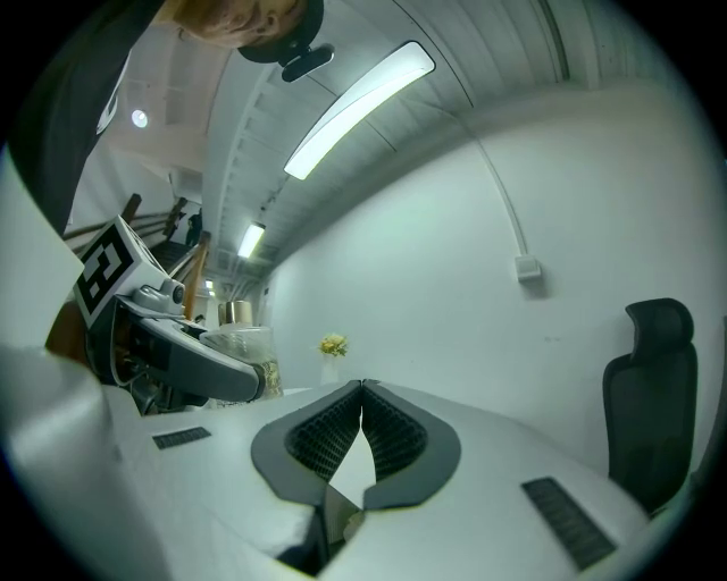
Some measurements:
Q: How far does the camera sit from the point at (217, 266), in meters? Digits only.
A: 3.117
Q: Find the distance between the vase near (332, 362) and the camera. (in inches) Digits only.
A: 30.2
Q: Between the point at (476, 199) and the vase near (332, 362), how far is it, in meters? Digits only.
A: 1.048
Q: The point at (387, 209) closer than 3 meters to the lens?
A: Yes.
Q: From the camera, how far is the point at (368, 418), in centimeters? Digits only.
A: 9.4
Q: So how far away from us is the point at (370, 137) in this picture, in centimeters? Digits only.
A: 108.2
